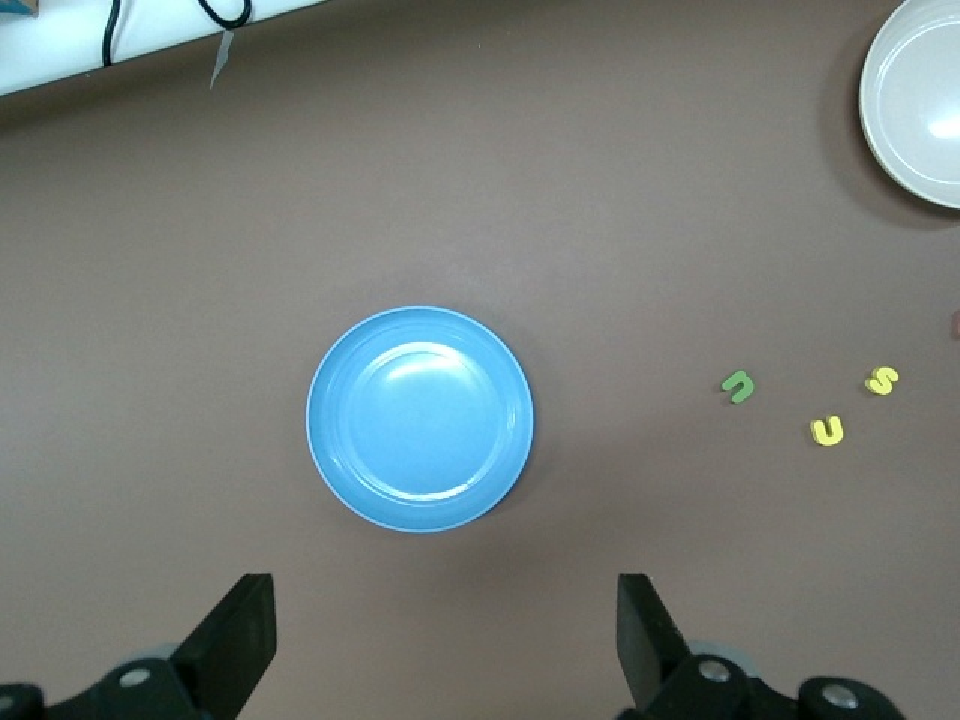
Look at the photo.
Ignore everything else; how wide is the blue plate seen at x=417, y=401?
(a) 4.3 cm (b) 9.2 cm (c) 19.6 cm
c
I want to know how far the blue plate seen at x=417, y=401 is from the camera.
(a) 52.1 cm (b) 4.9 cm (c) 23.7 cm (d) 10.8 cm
a
